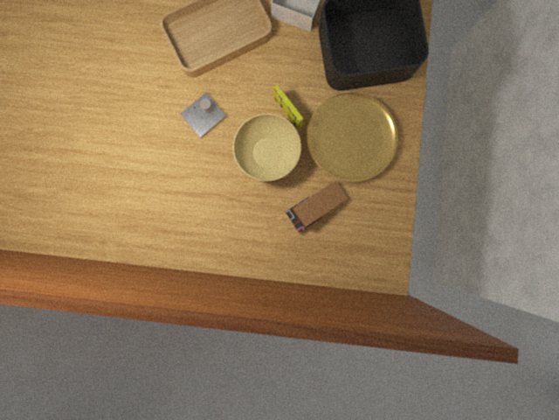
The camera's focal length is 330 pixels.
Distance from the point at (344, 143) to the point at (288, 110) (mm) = 159
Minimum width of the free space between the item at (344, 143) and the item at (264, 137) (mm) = 35
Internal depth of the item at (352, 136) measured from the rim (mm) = 13
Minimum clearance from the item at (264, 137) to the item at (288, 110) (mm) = 18
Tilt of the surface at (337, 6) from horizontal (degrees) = 90
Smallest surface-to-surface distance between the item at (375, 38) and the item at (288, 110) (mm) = 117
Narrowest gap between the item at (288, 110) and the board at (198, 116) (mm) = 126
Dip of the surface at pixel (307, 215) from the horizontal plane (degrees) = 12
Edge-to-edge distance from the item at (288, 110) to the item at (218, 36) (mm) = 132
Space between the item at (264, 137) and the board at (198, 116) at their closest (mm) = 73
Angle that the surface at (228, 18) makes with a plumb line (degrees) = 90
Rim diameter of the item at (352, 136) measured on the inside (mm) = 212
